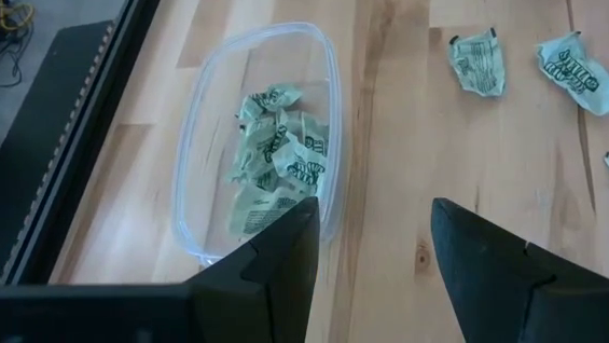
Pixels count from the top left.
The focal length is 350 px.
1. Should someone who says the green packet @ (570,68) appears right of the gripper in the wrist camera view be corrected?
No
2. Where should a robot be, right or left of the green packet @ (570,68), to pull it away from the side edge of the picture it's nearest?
Left
